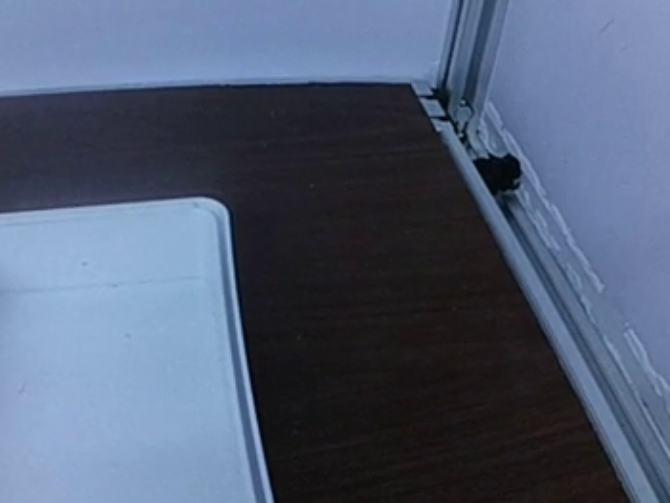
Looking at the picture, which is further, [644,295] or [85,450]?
[644,295]

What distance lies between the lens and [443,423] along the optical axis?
23.5cm

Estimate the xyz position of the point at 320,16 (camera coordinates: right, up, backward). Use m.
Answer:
(-0.012, 0.162, -0.428)

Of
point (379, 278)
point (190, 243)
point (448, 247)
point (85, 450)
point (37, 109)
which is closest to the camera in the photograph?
point (85, 450)

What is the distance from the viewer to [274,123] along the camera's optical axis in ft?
1.252

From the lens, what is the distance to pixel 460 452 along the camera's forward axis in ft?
0.743

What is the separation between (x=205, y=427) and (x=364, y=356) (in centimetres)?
7.1

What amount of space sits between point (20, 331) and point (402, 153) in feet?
0.747

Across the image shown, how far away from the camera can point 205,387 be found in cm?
23.3

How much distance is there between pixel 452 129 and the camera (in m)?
0.413

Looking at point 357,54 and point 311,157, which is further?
point 357,54

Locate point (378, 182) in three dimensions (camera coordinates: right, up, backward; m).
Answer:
(0.023, 0.037, -0.346)

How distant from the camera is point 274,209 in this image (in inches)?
12.63

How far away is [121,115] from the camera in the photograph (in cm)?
37.4

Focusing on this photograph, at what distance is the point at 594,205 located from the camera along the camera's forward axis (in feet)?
1.117

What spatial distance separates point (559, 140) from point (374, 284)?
0.543 feet

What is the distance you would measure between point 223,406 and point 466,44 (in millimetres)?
327

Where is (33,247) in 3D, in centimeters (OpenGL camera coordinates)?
(-12.1, 0.0, -24.2)

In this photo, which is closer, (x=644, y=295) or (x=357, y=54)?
(x=644, y=295)

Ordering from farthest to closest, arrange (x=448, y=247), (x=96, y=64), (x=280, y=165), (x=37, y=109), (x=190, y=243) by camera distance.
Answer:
(x=96, y=64) → (x=37, y=109) → (x=280, y=165) → (x=448, y=247) → (x=190, y=243)

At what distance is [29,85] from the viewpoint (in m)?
0.416

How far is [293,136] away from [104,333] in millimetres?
175

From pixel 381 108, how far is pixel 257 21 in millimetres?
107
